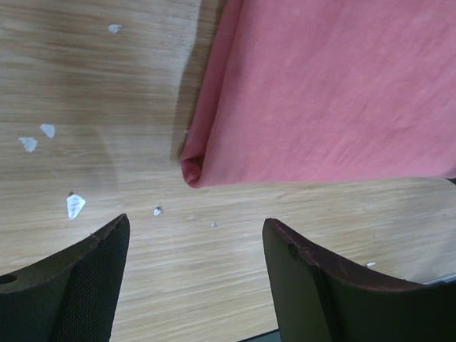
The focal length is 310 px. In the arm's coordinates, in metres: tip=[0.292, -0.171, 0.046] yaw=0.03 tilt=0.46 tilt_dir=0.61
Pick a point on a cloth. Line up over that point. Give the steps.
Cloth: pixel (329, 86)
Going straight down, the gripper lands at: (174, 181)
Error right in the image ≈ 0.084 m
Error up in the image ≈ 0.048 m
Image right, in the arm's axes = (cos(yaw), sin(yaw)) = (cos(0.03), sin(0.03)) = (1.000, 0.030)
Image up, in the arm's axes = (-sin(yaw), cos(yaw)) = (-0.030, 1.000)
Move = error right × image right + error up × image up = 0.084 × (1.000, 0.030) + 0.048 × (-0.030, 1.000) = (0.083, 0.051) m
Goal = tip + move = (0.292, -0.171) + (0.083, 0.051) = (0.375, -0.120) m
Distance to move = √(0.083² + 0.051²) = 0.097 m
Lined up to begin with (within 0.02 m)? 0.097 ≥ 0.02, so no
